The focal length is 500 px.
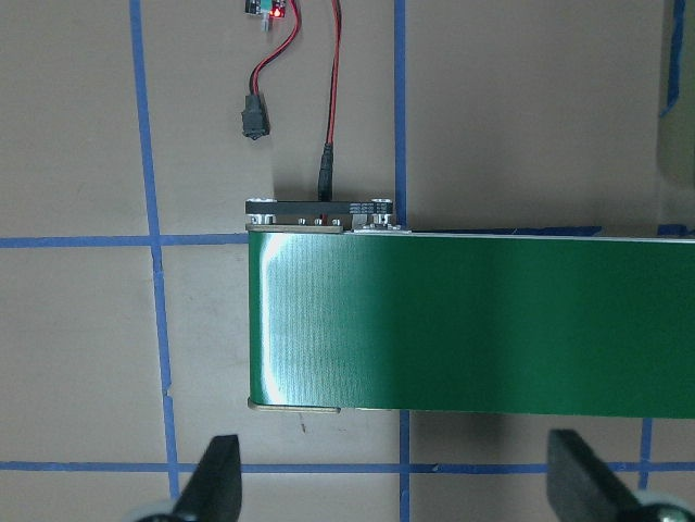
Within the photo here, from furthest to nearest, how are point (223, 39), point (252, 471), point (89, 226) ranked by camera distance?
1. point (252, 471)
2. point (89, 226)
3. point (223, 39)

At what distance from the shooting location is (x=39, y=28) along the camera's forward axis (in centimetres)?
46.6

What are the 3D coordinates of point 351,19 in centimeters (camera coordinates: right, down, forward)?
(0.1, -22.0, 45.4)

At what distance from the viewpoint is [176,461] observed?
526 millimetres

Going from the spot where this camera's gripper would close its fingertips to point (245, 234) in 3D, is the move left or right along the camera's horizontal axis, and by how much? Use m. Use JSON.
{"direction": "left", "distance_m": 0.114}

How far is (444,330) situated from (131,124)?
34.5 cm

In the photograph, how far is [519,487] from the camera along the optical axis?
0.51 m

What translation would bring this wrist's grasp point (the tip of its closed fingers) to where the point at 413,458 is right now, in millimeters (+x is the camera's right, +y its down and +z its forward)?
(52, 142, 354)

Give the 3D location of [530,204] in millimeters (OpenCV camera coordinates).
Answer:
(168, -54, 472)

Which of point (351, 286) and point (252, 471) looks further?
point (252, 471)

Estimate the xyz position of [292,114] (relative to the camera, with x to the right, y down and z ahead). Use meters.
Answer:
(-0.054, -0.138, 0.468)

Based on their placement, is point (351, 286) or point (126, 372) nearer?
point (351, 286)

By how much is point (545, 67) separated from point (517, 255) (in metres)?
0.18

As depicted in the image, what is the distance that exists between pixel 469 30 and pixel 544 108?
0.10m

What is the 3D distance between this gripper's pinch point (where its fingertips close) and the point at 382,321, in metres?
0.26

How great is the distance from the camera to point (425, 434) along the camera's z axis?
0.51 metres

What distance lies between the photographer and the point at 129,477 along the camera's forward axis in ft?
1.74

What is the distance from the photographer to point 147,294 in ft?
1.64

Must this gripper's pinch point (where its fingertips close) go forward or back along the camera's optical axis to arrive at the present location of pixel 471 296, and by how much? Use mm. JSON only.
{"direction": "forward", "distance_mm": 252}

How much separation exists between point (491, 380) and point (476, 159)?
0.20m

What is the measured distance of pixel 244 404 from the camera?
0.51 metres

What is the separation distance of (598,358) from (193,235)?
37.9cm

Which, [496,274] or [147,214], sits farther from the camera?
[147,214]

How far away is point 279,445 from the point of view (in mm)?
519

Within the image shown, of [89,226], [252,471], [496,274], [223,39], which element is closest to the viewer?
[496,274]

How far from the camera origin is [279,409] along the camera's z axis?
434 mm

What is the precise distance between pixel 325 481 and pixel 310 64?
0.41 meters
